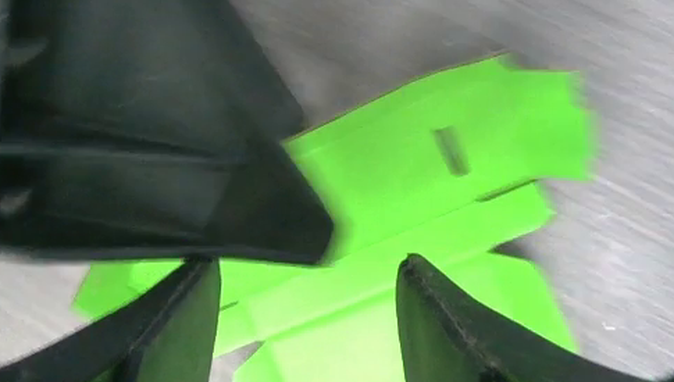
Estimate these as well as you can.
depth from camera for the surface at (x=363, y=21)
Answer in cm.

27.8 cm

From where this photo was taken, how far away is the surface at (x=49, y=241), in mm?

114 mm

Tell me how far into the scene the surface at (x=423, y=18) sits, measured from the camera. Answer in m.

0.273 m

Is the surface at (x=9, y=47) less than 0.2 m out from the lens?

yes

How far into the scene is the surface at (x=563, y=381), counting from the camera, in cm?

7.1 cm

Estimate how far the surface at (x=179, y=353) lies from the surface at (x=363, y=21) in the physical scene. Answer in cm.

20.7 cm

